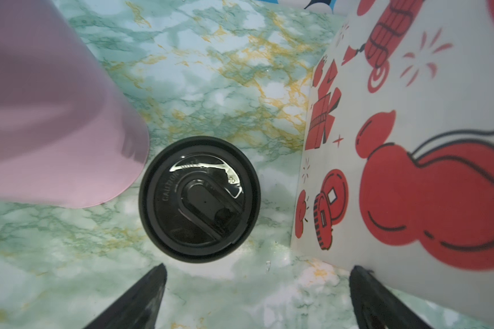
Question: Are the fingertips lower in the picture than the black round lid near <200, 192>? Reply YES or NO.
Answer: YES.

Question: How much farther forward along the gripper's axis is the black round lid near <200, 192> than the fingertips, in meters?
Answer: 0.06 m more.

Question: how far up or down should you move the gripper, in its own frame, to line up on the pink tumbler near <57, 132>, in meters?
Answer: For the arm to point straight at the pink tumbler near <57, 132>, its up/down shift in the tool frame is 0.06 m up.

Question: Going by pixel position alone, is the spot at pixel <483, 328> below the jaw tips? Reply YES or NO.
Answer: YES.

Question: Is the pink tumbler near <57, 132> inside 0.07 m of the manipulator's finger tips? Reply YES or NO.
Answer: NO

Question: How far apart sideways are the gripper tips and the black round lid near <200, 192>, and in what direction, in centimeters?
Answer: Roughly 4 cm to the left for the black round lid near <200, 192>.

